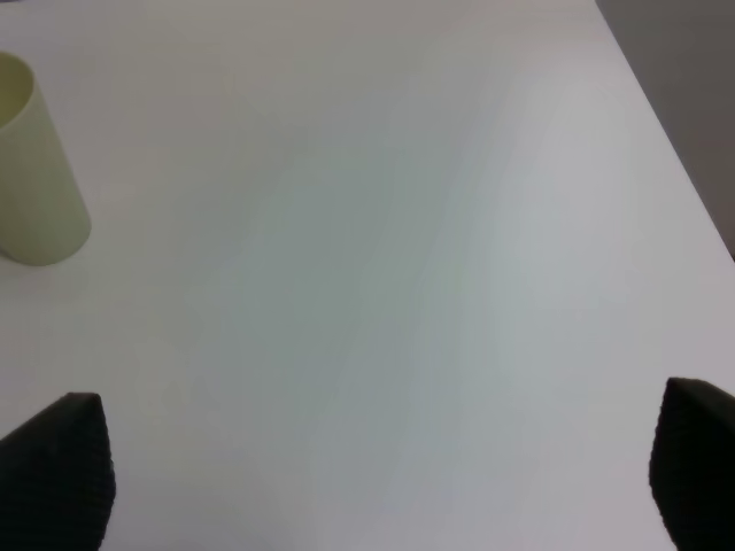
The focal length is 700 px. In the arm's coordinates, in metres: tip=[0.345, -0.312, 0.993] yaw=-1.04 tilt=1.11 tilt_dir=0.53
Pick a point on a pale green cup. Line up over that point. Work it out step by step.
Pale green cup: at (41, 172)
Spot straight below the gripper: below the picture
Offset right in the picture ≈ -0.172 m
Offset up in the picture ≈ 0.242 m
Picture right, in the arm's axes = (cos(yaw), sin(yaw)) = (cos(-1.04), sin(-1.04)) = (0.506, -0.862)
Picture up, in the arm's axes = (-sin(yaw), cos(yaw)) = (0.862, 0.506)
Move = offset right × picture right + offset up × picture up = -0.172 × (0.506, -0.862) + 0.242 × (0.862, 0.506) = (0.122, 0.271) m
New position = tip + move = (0.345, -0.312) + (0.122, 0.271) = (0.467, -0.041) m
Distance to move = √(0.122² + 0.271²) = 0.297 m
Lined up before the move (within 0.02 m)? 0.297 ≥ 0.02, so no
